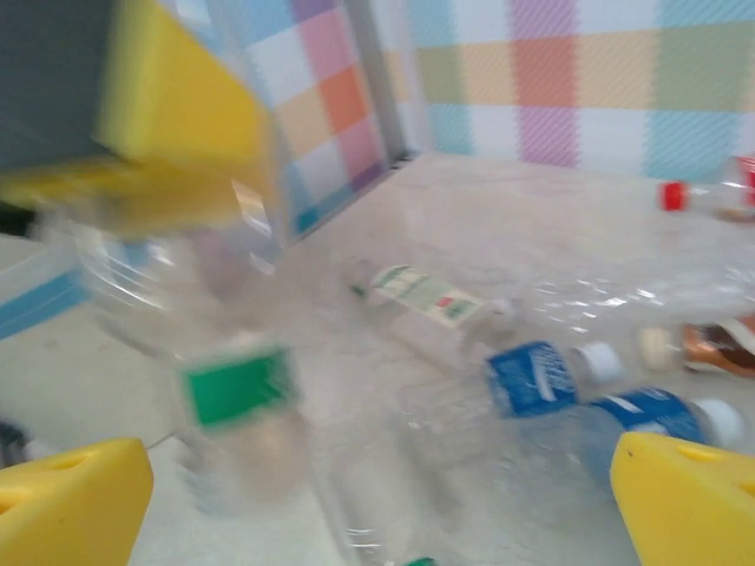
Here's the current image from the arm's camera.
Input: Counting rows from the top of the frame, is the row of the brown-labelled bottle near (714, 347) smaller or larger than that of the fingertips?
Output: smaller
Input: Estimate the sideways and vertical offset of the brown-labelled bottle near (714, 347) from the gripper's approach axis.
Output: 0.241 metres right, then 0.112 metres down
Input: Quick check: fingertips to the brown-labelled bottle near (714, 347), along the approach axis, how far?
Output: 0.207 metres
